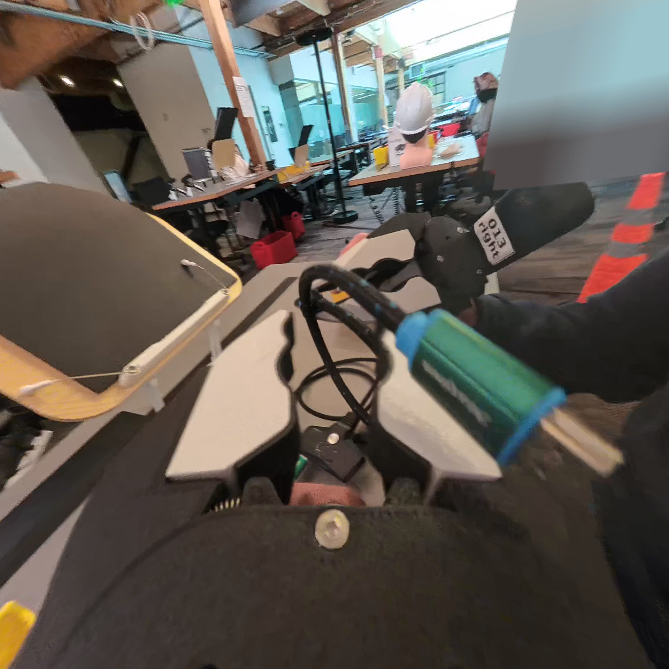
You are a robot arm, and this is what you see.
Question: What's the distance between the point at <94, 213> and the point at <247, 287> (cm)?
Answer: Somewhere around 49.6cm.

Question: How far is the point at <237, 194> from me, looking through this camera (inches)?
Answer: 96.8in from the camera.

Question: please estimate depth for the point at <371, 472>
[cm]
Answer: It's roughly 35.6cm from the lens.

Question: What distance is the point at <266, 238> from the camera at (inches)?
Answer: The depth is 125.0in.

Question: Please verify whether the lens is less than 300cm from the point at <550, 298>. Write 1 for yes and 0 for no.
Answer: 1

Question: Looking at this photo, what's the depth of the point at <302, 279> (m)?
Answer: Maybe 0.143m.

